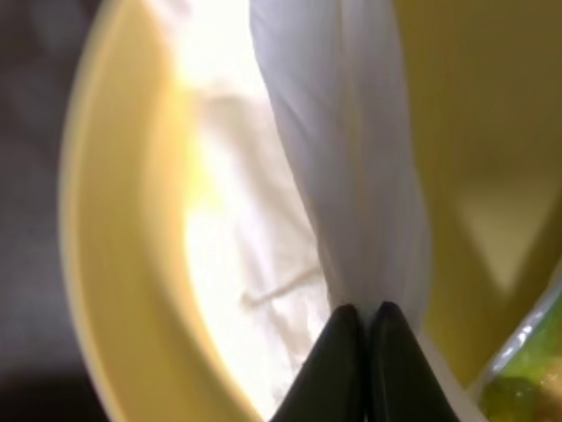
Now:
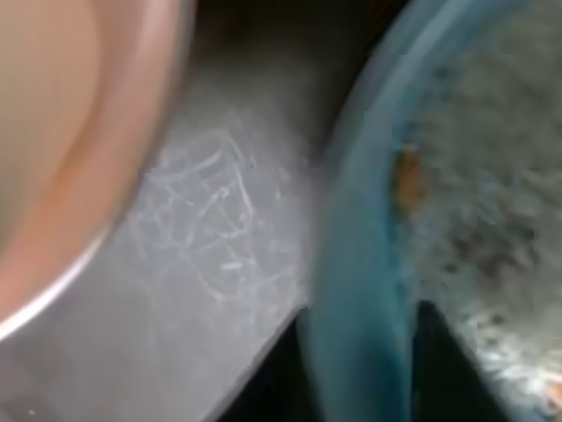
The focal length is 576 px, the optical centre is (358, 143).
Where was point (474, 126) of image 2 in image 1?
out of view
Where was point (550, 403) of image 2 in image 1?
out of view
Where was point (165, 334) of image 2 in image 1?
out of view
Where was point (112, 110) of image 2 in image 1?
out of view
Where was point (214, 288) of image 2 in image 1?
out of view
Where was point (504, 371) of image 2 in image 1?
out of view
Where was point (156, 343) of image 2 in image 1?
out of view
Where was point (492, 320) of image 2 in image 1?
out of view
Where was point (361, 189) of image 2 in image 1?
out of view
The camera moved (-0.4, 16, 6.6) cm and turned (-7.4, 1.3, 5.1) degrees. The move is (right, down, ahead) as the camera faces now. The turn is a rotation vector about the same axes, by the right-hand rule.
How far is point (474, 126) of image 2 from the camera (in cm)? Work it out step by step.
Match in image 1: out of view, so can't triangulate
Estimated depth ~ 9.9 cm
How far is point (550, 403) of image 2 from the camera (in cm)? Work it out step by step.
Match in image 1: out of view, so can't triangulate
Estimated depth ~ 10.8 cm
